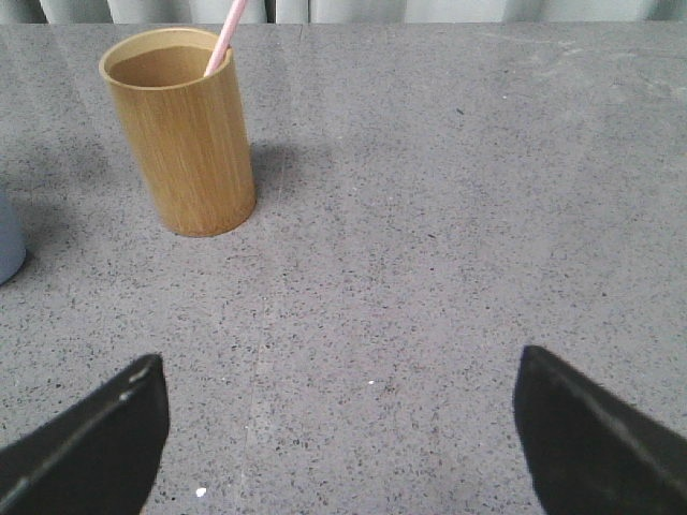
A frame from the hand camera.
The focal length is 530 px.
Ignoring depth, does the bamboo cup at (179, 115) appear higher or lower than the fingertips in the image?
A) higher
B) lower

A)

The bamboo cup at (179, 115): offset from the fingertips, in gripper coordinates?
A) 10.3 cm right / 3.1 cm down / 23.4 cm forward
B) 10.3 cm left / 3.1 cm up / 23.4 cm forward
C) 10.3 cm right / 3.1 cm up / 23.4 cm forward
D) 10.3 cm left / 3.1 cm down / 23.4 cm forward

B)

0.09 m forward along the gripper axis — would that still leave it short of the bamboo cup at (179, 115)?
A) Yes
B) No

A)

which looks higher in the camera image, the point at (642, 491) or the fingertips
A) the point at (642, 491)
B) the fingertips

B)

